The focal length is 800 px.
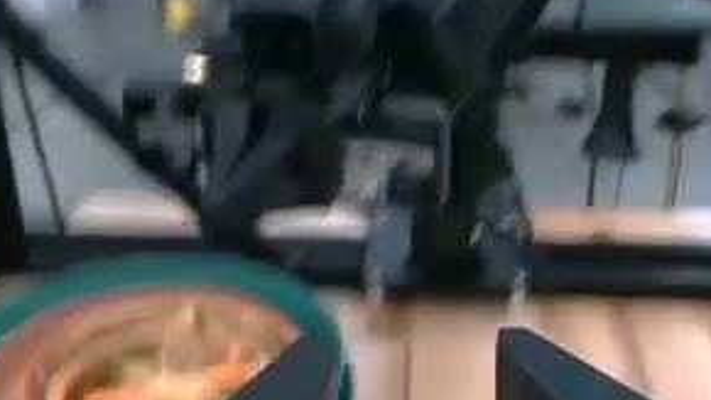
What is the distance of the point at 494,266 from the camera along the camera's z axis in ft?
2.00

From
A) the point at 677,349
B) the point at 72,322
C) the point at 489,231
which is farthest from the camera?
the point at 489,231

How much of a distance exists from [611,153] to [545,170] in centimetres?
33.1

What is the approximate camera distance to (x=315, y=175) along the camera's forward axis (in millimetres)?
412

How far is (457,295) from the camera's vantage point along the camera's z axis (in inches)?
23.95

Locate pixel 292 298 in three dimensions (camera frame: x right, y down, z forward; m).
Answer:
(-0.042, 0.066, 0.533)

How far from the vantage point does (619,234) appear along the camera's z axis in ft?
2.29

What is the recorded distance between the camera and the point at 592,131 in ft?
10.90

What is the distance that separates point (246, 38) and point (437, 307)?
10.87 inches

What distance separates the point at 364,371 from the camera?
0.52 meters

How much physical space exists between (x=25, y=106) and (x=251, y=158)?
317 millimetres

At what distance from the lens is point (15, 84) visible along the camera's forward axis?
0.61m

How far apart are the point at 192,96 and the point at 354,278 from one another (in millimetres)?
245

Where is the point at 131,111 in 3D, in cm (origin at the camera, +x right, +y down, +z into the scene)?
(-12.7, -5.0, 45.1)

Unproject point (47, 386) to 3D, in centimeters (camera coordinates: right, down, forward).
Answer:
(-17.4, 10.5, 44.4)

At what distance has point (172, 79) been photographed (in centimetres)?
43.3

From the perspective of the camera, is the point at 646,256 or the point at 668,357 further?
the point at 646,256

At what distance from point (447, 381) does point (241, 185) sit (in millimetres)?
210

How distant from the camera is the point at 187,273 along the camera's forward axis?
0.57 meters

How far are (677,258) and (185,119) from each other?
424 mm

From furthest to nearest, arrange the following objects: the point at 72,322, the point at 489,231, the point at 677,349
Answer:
the point at 489,231 > the point at 677,349 > the point at 72,322

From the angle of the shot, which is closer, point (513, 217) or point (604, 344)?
point (604, 344)

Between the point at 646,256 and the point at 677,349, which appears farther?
the point at 646,256
